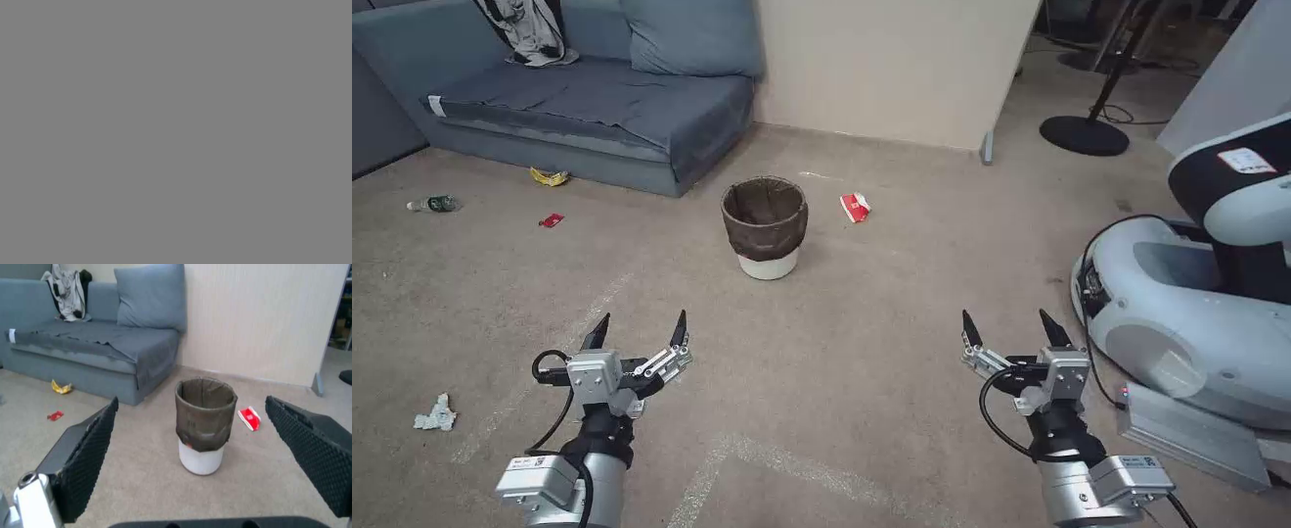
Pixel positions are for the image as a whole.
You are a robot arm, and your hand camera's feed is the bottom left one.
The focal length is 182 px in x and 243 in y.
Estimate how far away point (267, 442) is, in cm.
97.4
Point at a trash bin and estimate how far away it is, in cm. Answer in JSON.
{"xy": [204, 425], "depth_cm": 71.0}
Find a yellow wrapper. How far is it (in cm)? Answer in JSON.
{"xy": [60, 387], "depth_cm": 135.5}
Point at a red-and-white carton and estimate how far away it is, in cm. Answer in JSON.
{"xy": [250, 417], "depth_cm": 112.7}
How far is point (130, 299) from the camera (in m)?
1.688
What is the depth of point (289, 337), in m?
1.518
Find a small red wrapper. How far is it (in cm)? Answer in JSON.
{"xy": [54, 415], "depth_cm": 109.2}
